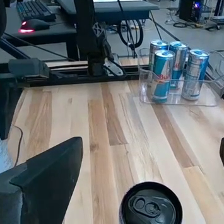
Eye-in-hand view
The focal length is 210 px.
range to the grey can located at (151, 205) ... 7.2 inches
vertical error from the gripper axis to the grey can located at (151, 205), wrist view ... Down 3.4 inches
